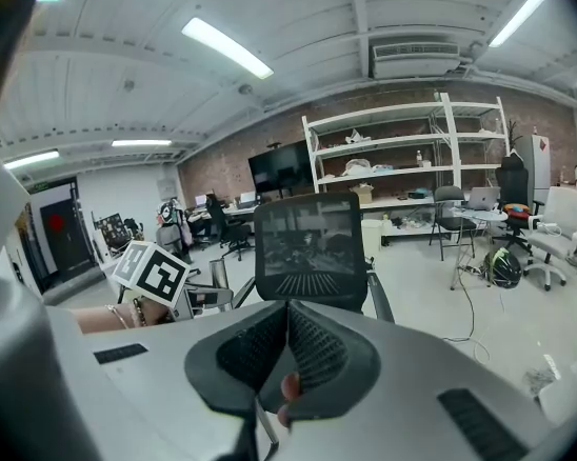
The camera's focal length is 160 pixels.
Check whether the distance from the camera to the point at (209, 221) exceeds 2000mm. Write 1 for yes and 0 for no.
1
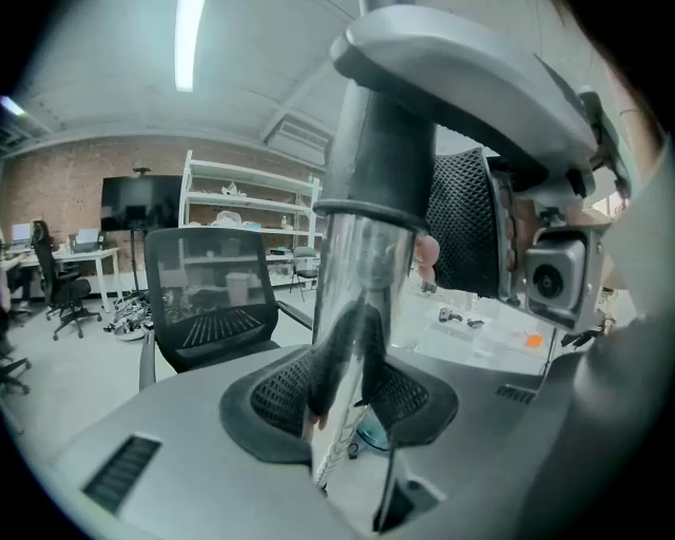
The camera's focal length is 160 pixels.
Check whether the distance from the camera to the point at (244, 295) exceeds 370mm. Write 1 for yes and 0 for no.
1
